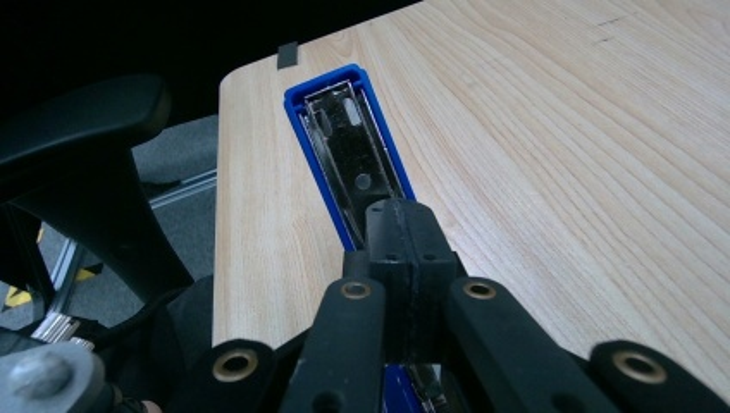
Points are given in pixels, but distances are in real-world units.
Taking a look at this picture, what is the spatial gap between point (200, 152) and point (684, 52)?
152.3 centimetres

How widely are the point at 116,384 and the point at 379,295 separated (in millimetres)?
200

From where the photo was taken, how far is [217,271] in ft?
0.707

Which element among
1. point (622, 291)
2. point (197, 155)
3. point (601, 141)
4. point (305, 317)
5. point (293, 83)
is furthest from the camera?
point (197, 155)

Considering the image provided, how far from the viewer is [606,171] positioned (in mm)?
195

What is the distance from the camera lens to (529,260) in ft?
0.569

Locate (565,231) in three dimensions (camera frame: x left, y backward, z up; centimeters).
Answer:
(-9.6, -17.8, -1.2)

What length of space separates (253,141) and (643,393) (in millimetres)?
281

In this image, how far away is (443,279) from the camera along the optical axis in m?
0.079

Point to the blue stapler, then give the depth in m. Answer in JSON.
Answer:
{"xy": [333, 129], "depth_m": 0.125}

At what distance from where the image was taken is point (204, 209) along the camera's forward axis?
1260 mm

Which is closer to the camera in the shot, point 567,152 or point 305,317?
point 305,317

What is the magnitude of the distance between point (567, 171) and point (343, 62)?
0.218 meters

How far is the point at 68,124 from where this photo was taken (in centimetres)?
27.9

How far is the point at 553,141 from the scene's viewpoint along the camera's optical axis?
0.217 m

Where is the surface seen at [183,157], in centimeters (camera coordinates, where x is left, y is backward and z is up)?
(72.6, -149.7, 19.5)

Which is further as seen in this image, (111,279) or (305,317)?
(111,279)

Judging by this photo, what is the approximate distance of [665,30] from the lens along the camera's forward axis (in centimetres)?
25.8
